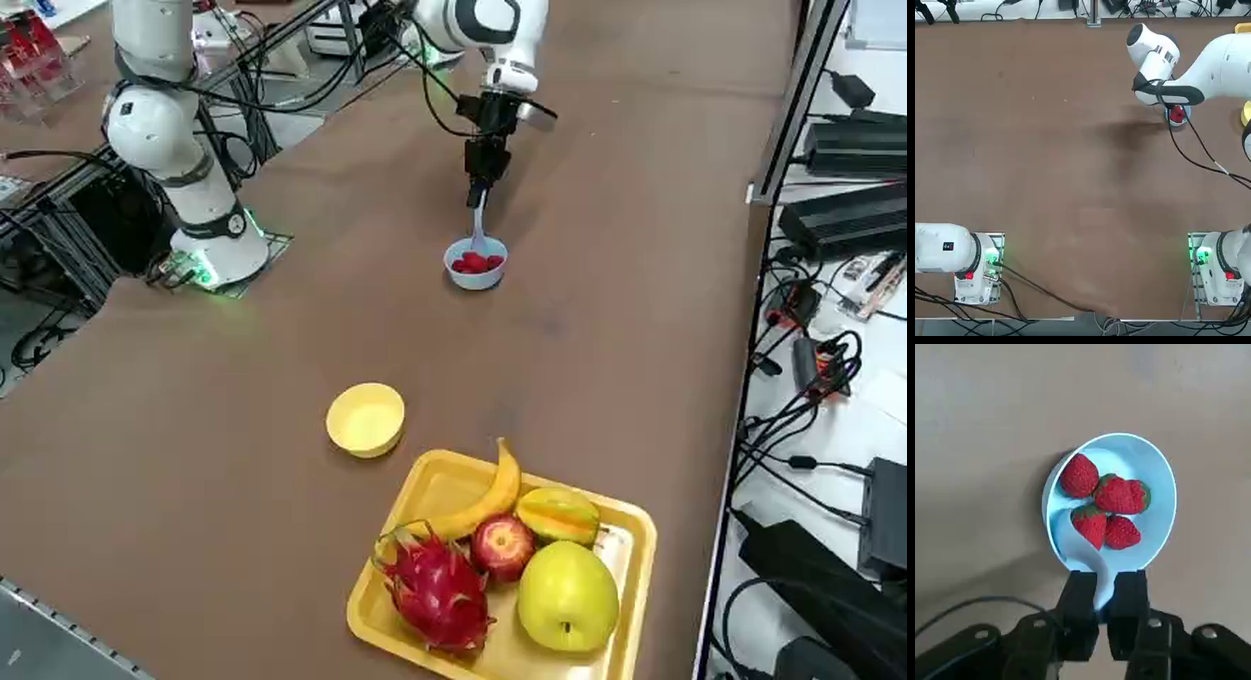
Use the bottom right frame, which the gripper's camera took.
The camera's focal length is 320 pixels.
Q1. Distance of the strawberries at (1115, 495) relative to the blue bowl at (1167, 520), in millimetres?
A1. 60 millimetres

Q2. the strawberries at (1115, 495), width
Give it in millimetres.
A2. 28 millimetres

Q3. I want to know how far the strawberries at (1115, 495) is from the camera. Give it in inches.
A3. 10.1 inches

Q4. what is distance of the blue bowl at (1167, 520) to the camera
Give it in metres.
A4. 0.287 metres

